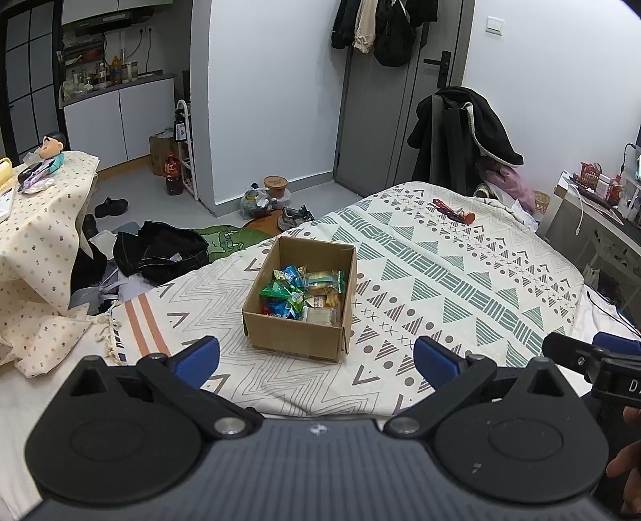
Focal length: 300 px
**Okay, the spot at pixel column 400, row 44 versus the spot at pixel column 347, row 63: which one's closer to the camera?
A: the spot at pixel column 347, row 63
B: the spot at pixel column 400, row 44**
B

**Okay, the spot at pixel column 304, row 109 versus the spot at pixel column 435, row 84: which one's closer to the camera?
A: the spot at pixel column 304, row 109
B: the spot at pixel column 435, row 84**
B

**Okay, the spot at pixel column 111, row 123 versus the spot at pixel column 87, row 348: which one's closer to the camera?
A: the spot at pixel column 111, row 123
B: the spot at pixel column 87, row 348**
B

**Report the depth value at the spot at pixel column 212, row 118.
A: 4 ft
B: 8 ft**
A

